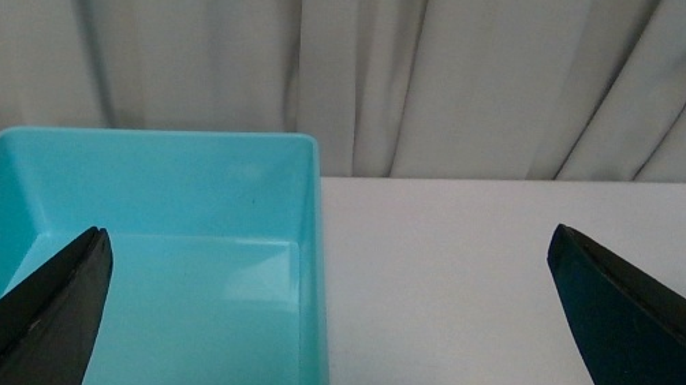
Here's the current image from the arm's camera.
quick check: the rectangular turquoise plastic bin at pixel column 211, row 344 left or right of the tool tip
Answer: left
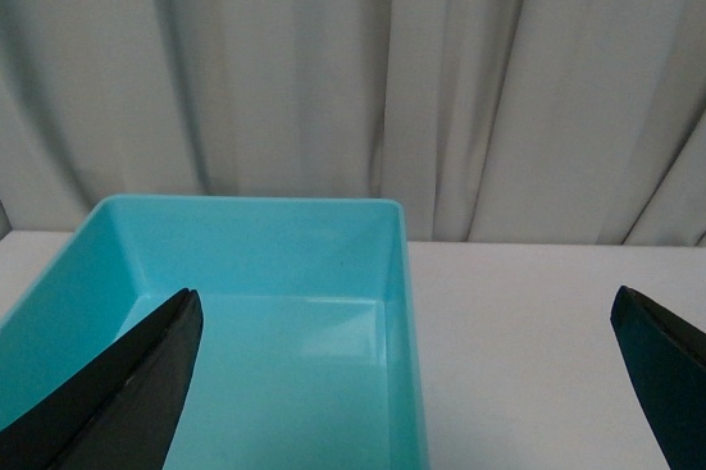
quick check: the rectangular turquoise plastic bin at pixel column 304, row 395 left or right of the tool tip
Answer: left
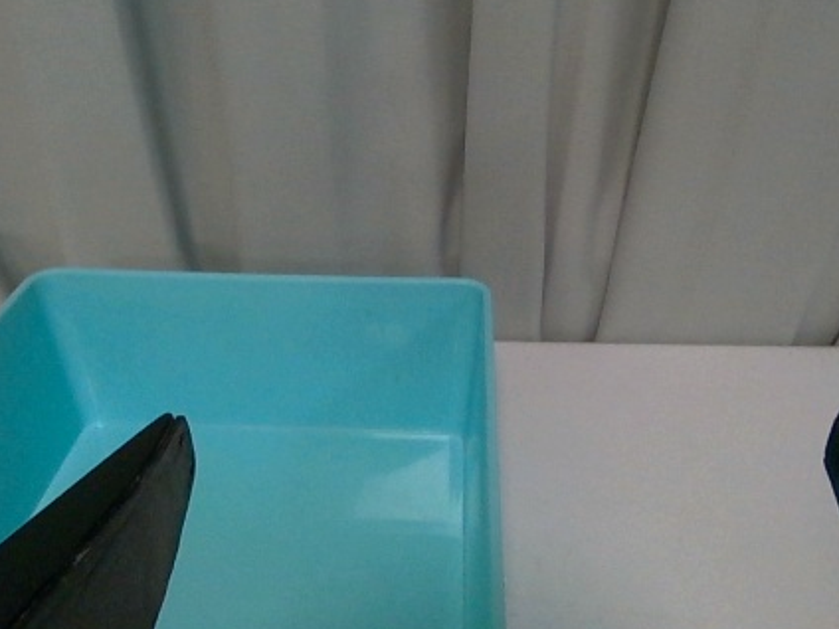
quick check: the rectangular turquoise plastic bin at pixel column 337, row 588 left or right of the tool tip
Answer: left
